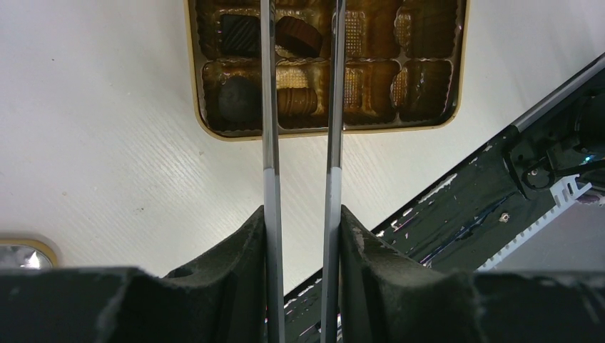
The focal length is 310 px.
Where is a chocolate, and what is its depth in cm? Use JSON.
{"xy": [297, 35], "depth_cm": 20.2}
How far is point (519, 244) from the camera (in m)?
0.343
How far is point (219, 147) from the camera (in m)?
0.245
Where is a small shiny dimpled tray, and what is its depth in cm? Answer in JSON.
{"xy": [385, 21], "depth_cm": 23.9}
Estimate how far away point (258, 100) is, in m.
0.202
